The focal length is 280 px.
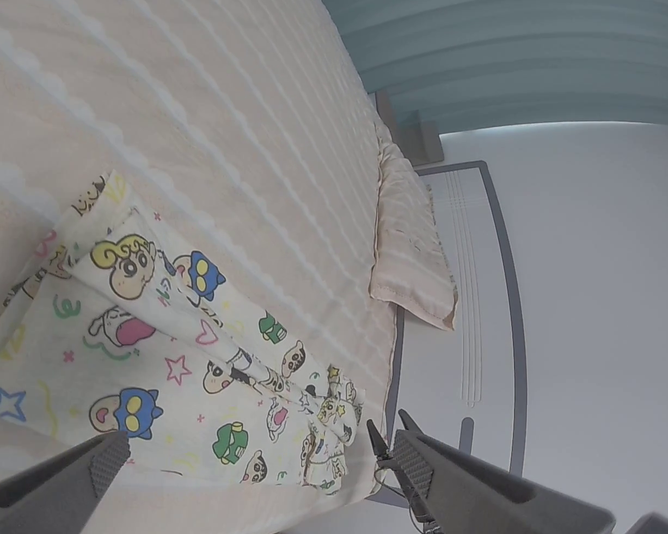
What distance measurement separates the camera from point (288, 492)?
33.5cm

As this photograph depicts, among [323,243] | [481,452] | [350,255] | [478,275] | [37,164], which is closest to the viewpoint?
[37,164]

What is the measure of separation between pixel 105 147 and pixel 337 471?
55.3 cm

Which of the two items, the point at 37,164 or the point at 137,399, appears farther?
the point at 137,399

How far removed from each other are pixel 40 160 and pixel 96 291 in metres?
0.095

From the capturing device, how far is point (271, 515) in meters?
0.294

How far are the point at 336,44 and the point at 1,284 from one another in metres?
1.119

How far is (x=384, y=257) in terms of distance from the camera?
81.2 centimetres

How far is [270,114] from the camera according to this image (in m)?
0.382

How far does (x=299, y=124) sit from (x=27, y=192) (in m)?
0.430

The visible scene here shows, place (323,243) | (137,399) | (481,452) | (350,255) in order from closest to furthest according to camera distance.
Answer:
(137,399)
(323,243)
(350,255)
(481,452)

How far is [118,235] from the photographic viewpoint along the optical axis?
0.445 feet

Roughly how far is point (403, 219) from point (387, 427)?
2.217 ft

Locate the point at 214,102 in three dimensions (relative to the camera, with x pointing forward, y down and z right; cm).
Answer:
(27.2, -18.7, -12.1)

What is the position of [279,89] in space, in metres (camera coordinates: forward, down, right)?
(0.416, -0.288, -0.074)

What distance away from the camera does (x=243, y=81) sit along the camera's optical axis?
1.078 feet

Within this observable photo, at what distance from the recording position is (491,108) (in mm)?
1446

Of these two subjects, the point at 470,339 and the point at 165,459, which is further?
the point at 470,339

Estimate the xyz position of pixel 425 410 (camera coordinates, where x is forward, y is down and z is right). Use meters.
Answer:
(0.864, 0.456, 0.319)

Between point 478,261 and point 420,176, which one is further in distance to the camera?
point 420,176

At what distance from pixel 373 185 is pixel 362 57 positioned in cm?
86.9

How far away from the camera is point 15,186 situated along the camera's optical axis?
96 millimetres

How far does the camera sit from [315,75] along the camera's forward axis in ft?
1.941
